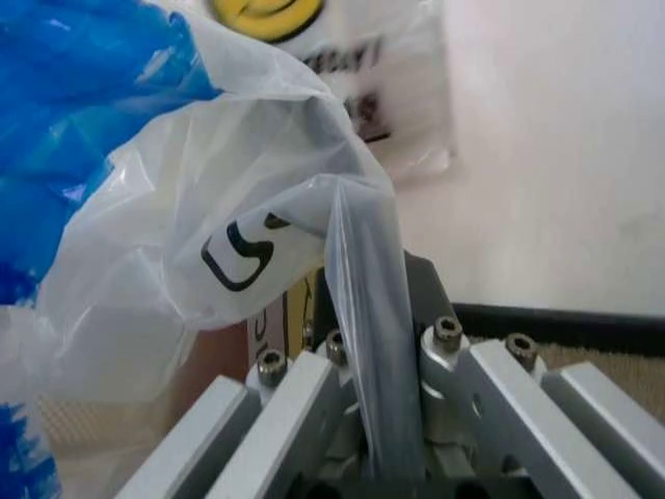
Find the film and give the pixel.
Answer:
(366,344)

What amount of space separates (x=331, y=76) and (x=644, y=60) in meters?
0.265

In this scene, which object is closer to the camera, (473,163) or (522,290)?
(473,163)

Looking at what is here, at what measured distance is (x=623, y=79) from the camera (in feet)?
0.926

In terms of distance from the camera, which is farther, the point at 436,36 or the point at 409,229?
the point at 409,229

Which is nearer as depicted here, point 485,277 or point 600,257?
point 600,257

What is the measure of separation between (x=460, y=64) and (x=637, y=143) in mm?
168

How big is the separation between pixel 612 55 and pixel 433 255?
235mm

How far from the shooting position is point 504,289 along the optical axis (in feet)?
1.453

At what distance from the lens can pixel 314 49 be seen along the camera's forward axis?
1.108 feet

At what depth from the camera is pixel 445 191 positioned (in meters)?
0.396

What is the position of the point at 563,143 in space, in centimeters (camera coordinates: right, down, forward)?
(22.8, -7.9, 32.5)

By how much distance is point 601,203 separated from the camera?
34.2 centimetres

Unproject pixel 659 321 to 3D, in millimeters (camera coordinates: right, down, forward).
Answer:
(386, 61, 390)

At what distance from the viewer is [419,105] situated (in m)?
0.339

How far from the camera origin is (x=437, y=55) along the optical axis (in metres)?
0.316

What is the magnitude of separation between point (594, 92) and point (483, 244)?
163 millimetres

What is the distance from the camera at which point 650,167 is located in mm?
311
